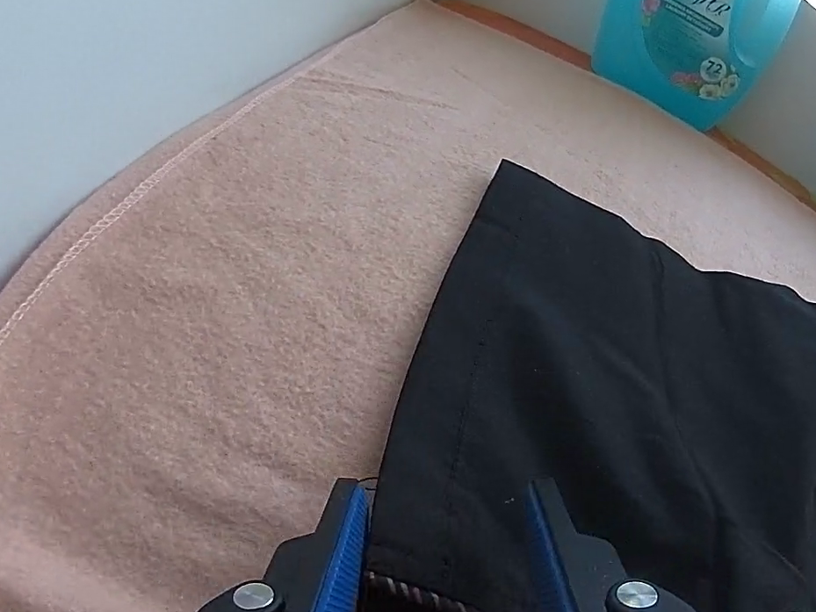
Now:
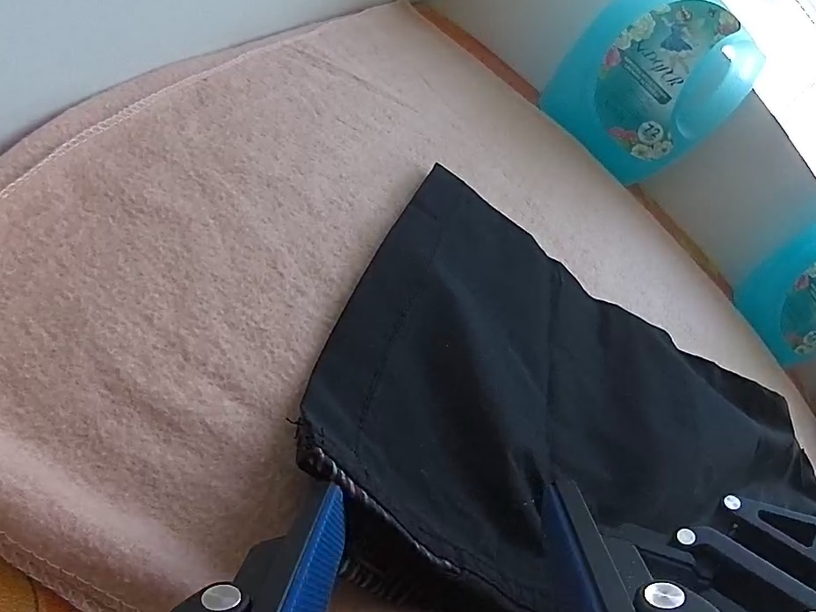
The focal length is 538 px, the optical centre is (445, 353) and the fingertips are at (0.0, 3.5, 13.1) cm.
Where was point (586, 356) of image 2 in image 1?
[704, 339]
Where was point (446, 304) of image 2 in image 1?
[529, 318]
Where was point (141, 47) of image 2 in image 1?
[136, 126]
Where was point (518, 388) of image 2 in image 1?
[631, 394]
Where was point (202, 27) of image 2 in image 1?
[198, 86]
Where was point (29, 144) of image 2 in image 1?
[38, 256]
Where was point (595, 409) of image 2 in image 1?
[725, 396]
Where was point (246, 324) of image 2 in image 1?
[289, 391]
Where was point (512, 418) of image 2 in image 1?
[630, 430]
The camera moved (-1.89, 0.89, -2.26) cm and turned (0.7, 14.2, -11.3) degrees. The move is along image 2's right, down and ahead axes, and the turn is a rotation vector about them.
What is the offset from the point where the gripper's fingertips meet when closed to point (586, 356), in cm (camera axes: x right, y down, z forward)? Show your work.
In image 1: (704, 339)
Lens distortion: too large to triangulate
Estimated depth: about 24.9 cm
Right of the camera: about 6.7 cm
Down from the camera: about 0.1 cm
Offset = (right, down, depth) - fingertips = (6.7, 0.1, 24.9) - (0.0, 3.5, 13.1) = (6.7, -3.4, 11.8) cm
Would closing now pinch that exact spot? no
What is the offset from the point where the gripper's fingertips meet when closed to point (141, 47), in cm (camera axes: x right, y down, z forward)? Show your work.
In image 1: (136, 126)
Lens distortion: too large to triangulate
Estimated depth: about 16.1 cm
Right of the camera: about -11.9 cm
Down from the camera: about -12.0 cm
Offset = (right, down, depth) - fingertips = (-11.9, -12.0, 16.1) - (0.0, 3.5, 13.1) = (-11.9, -15.5, 3.0) cm
Would closing now pinch that exact spot? no
